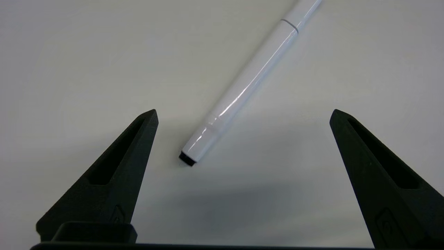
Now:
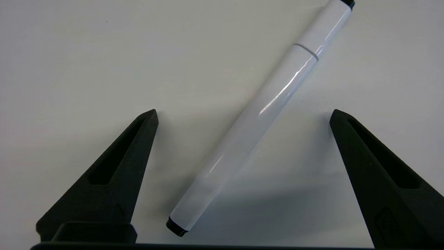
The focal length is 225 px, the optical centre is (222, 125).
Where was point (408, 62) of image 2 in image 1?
[365, 38]
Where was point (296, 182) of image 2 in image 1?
[281, 128]
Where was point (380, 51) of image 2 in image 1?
[345, 29]
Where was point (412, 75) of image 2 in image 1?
[368, 48]
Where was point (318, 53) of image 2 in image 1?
[299, 27]
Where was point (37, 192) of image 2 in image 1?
[67, 137]
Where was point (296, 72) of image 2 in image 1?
[281, 41]
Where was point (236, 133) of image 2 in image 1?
[235, 88]
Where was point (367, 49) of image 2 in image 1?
[335, 27]
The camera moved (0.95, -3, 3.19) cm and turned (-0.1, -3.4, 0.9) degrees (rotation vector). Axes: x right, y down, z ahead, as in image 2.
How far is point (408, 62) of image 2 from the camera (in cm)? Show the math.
Match in image 1: (365, 38)
Lens distortion: small
Corrected for the turn = (365, 38) rotated by (0.1, 3.4, -0.9) degrees = (383, 32)
Shift in y = 32 - 62 = -30 px
Pixels from centre = 32 - 125 = -93 px
Depth = (focal length · move down - pixels from centre · move ahead) / shift = (225 · (-3) - (-93) · 3.19) / (-30) = (-675 - (-296.67)) / (-30) = -378.33 / (-30) = 12.6 cm
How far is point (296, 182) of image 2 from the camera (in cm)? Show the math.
Match in image 1: (281, 128)
Lens distortion: small
Corrected for the turn = (281, 128) rotated by (0.1, 3.4, -0.9) degrees = (296, 127)
Shift in y = 127 - 182 = -55 px
Pixels from centre = 127 - 125 = 2 px
Depth = (focal length · move down - pixels from centre · move ahead) / shift = (225 · (-3) - 2 · 3.19) / (-55) = (-675 - 6.38) / (-55) = -681.38 / (-55) = 12.4 cm
